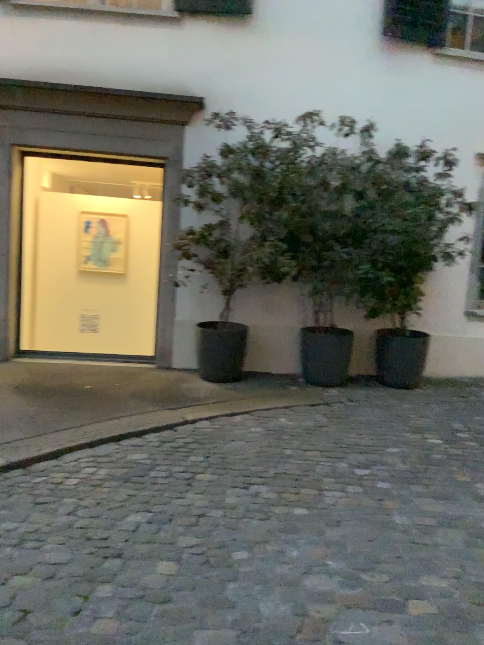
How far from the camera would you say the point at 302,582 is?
2.10 m

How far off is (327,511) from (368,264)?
2.73m

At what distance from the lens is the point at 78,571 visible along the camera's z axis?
2139 mm

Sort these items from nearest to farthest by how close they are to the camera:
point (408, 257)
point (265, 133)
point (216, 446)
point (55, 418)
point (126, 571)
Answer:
point (126, 571), point (216, 446), point (55, 418), point (265, 133), point (408, 257)

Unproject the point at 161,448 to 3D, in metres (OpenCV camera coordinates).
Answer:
(-0.52, 0.87, 3.49)

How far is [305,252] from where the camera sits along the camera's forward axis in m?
4.78

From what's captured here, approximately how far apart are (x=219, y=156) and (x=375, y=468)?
282 centimetres

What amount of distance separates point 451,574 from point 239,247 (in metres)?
3.29

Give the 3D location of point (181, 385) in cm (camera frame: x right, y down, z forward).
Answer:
(-55, 65, 493)

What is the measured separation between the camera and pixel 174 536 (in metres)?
2.42

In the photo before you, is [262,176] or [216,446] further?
[262,176]

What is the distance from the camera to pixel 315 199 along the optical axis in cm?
481

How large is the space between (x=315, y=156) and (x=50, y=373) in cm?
310

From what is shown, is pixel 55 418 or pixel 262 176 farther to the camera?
pixel 262 176

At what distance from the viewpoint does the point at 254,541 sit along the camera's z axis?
7.84 ft

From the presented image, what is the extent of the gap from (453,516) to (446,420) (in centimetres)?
168

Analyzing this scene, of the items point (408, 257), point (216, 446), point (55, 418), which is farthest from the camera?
point (408, 257)

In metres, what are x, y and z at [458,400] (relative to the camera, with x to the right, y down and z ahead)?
(1.97, 0.77, 4.84)

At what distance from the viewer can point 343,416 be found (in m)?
4.32

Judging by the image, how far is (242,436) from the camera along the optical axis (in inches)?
149

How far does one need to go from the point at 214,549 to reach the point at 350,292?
3.11 m

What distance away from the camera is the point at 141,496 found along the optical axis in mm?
2805
